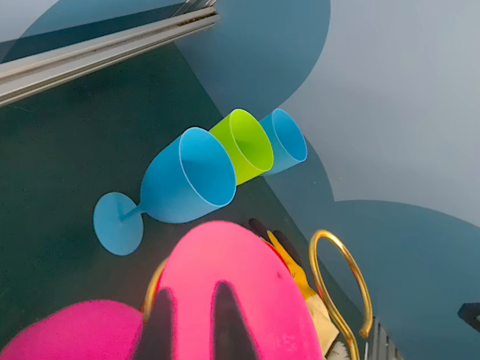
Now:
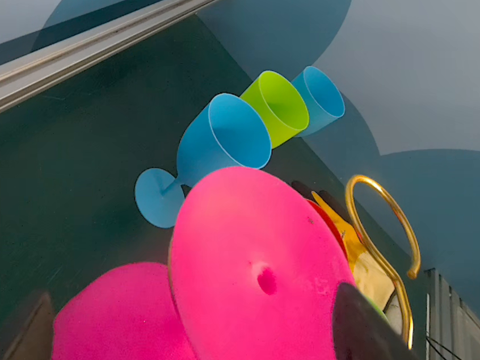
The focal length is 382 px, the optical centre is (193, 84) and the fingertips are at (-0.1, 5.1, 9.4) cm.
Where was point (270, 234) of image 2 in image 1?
[244, 291]
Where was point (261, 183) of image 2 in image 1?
[238, 239]
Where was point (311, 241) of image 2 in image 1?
[281, 298]
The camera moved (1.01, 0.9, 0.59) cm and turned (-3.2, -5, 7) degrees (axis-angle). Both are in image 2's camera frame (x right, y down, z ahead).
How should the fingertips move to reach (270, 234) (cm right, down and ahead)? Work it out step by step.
Match in image 1: (244, 291)
Lens distortion: small, but non-square pixels can throw off triangulation
Depth ≈ 13.9 cm
Right of the camera ≈ 2.8 cm
Down from the camera ≈ 5.1 cm
From the fingertips = (right, down, depth) - fingertips = (2.8, 5.1, 13.9) - (-0.1, 5.1, 9.4) = (2.9, 0.0, 4.5) cm
Between the fingers? no
